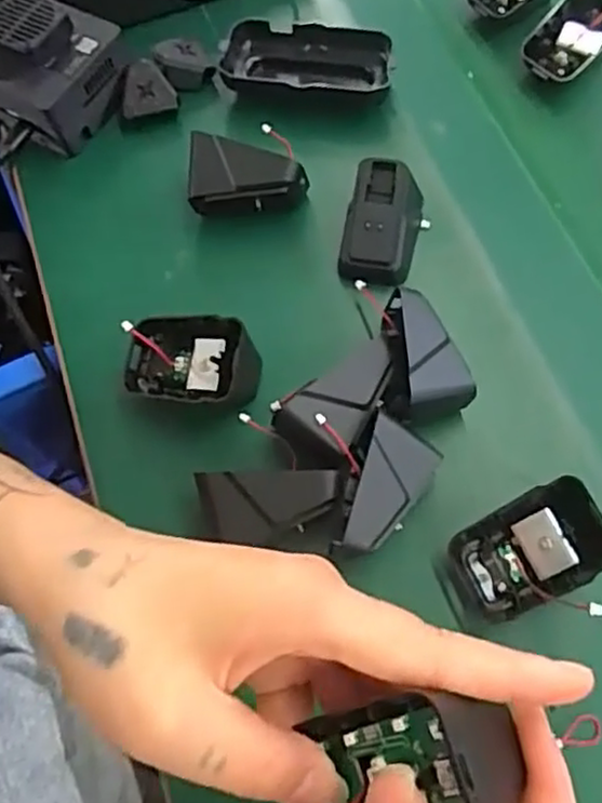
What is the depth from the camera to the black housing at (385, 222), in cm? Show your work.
Opposite edges: (396, 159), (371, 285)
Physical span across the line of sight ≈ 7.4 cm
Span in the image = √((396 - 371)² + (285 - 159)²) = 128 px
Focal length ≈ 720 px
Depth = focal length × physical span / span in the image = 720 × 7.4 / 128 = 41.6 cm
